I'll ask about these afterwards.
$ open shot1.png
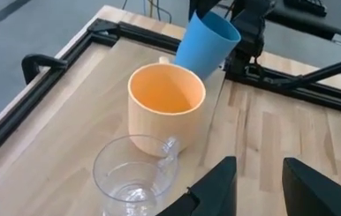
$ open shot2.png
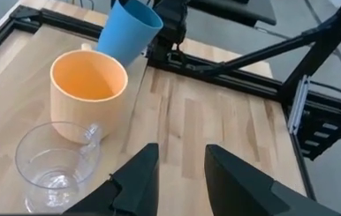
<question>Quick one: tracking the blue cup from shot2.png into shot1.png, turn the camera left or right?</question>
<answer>Right.</answer>
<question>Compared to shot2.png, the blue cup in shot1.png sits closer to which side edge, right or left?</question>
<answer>Right.</answer>
